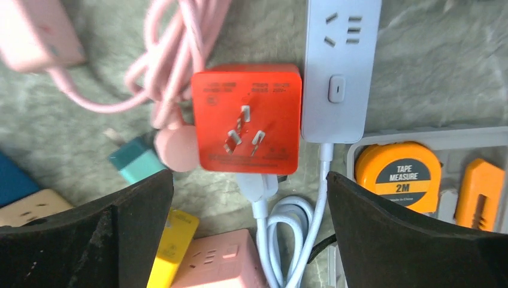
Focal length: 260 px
Query: Seen from the wrist camera, if the arm fetches the long white power strip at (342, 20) and brings it back to the gripper's starting point, is the trip back a move to the left?
Result: Yes
Query: Leave the leftmost of the two items and take the other. Which one gets taken, the long white power strip or the red adapter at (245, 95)?
Result: The long white power strip
Query: If each object's y is its pixel distance from the top edge of the image, which is nearer zero, the long white power strip or the red adapter?
Result: The long white power strip
